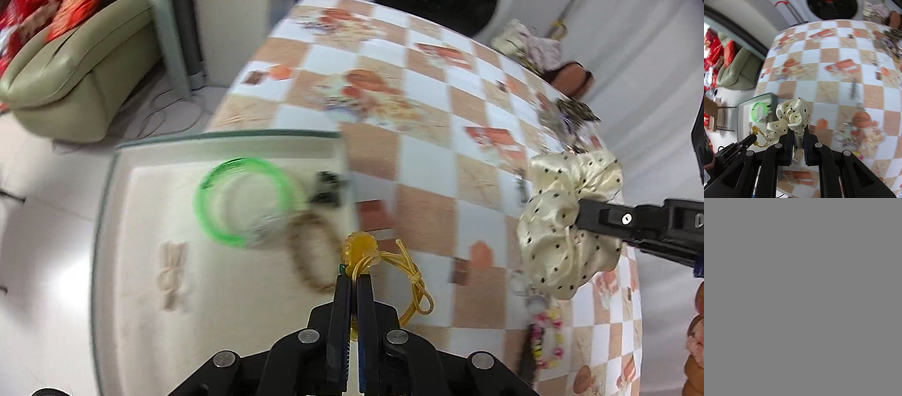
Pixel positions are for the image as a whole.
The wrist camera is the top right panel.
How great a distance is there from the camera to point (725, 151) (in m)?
0.147

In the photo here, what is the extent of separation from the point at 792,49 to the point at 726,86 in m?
1.375

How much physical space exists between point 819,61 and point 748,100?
0.981ft

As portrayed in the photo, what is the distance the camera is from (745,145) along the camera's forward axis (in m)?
0.163

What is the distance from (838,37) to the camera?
10.82 inches

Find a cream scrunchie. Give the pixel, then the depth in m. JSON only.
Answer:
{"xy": [794, 115], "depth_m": 0.090}

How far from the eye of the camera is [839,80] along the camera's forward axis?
0.794ft

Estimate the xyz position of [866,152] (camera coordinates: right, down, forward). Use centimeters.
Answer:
(16.0, 12.8, 16.4)

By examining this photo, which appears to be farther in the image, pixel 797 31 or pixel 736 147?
pixel 797 31

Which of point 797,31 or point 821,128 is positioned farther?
point 797,31

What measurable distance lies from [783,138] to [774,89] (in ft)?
0.864

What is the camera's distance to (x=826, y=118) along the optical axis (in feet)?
0.758

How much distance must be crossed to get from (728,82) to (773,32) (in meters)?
0.772

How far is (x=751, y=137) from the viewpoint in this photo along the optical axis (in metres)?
0.188

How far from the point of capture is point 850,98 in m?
0.218

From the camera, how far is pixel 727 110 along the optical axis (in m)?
1.528

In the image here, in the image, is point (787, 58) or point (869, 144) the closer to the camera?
point (869, 144)

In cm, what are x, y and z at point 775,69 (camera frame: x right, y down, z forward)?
(-10.8, -11.9, 35.1)
